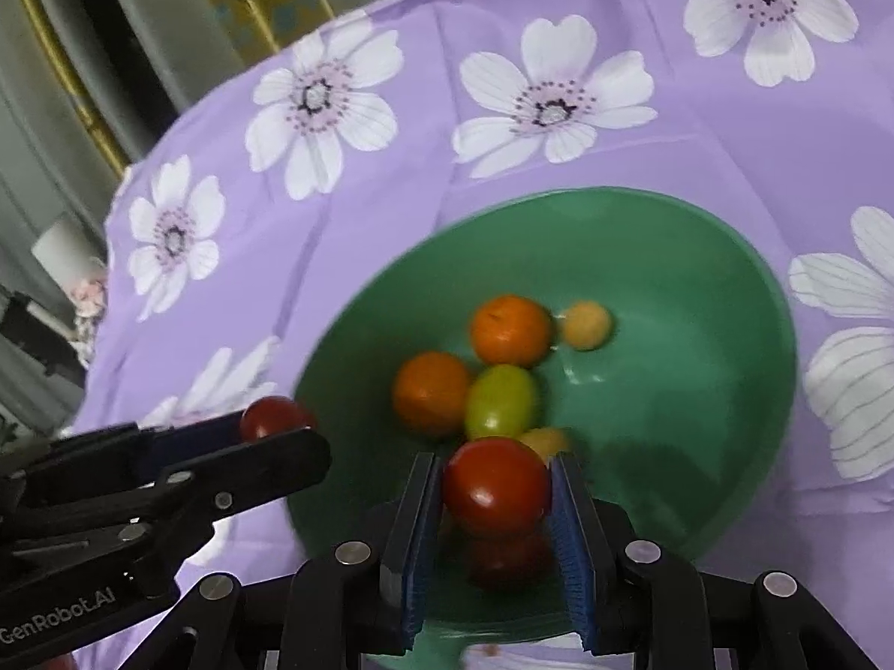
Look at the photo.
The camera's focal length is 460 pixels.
Is the green bowl near [675, 416] closer to the image's left edge than to its right edge?
No.
Suppose the green bowl near [675, 416] gets bumped leftward in the photo. Does that move it toward the centre?
Yes.
Suppose the yellow fruit near [588, 324] and a cup placed at the exact middle of the image trade positions. Which way does the yellow fruit near [588, 324] travel, left or right?
Left.
